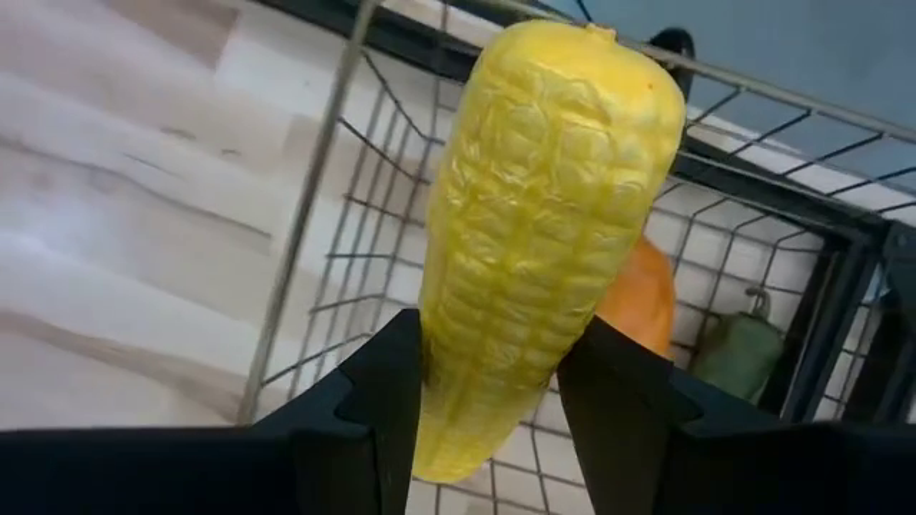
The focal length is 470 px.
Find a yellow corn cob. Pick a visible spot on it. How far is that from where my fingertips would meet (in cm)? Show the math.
Where the fingertips would meet: at (502, 335), depth ≈ 10.9 cm
Yellow corn cob: at (564, 142), depth ≈ 6.7 cm
Ahead = object depth - fingertip depth = 6.7 - 10.9 = -4.2 cm
Right of the fingertips ≈ 0.5 cm
Down from the fingertips ≈ -3.5 cm
Straight-line distance = sqrt(ahead^2 + right^2 + down^2) = sqrt((-4.2)^2 + 0.5^2 + (-3.5)^2) = 5.5 cm
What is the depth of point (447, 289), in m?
0.086
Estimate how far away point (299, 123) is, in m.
0.286
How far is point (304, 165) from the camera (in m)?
0.287
